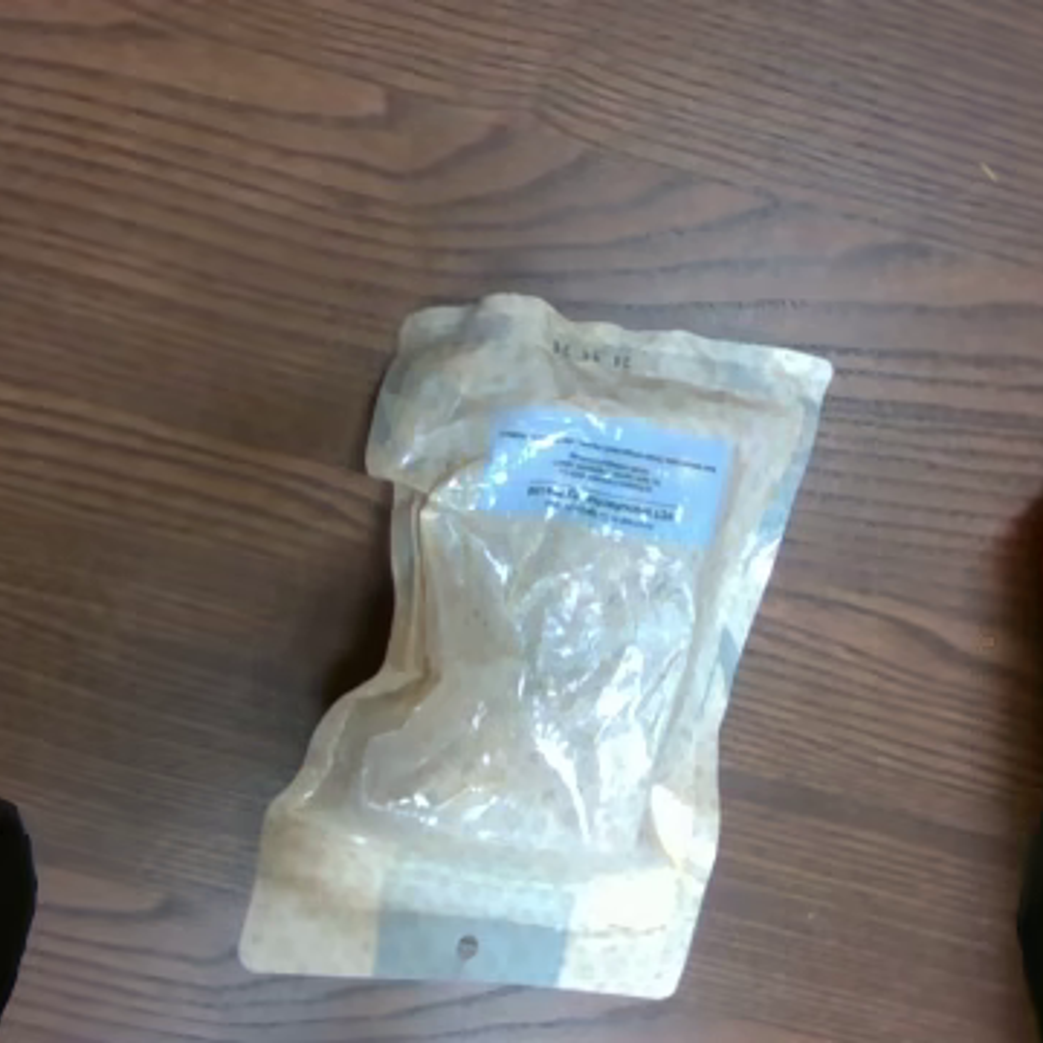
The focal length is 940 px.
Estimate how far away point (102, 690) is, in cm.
32.6
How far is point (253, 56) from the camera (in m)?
0.30
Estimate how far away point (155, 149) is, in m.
0.30
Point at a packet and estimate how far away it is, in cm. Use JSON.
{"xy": [491, 830], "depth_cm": 29.4}
